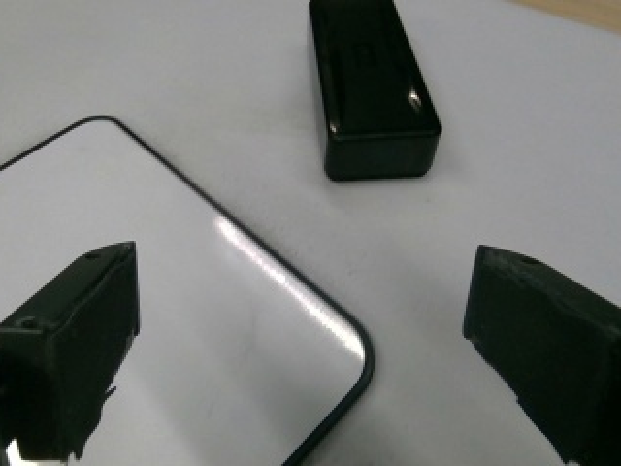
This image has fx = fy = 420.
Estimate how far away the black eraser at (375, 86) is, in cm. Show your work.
Actual span ~ 4.7 cm
Endpoints: (321, 92), (422, 82)
Span in pixels = sqrt((422 - 321)**2 + (92 - 82)**2) = 101 px
Distance = focal length * actual span / span in pixels = 420 * 4.7 / 101 = 19.5 cm
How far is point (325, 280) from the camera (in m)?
0.172
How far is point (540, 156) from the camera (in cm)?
20.0
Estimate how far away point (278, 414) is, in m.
0.140
